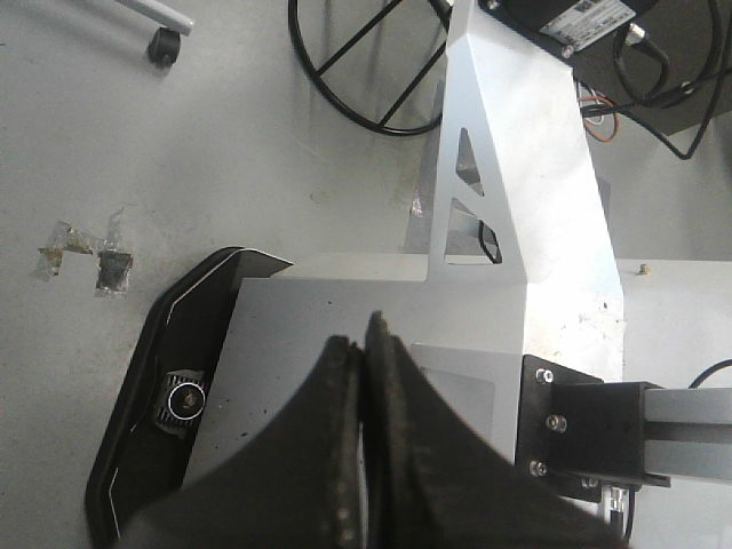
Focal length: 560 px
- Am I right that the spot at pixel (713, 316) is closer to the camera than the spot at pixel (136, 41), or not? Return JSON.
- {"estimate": true}
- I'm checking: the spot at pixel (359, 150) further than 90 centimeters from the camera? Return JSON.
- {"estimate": true}
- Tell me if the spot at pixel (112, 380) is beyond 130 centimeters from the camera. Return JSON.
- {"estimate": false}
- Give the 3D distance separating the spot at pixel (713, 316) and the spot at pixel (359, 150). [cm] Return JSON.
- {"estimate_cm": 88.6}
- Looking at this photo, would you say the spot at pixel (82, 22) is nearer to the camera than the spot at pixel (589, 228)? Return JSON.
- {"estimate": false}
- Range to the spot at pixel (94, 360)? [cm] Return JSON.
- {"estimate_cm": 89.6}
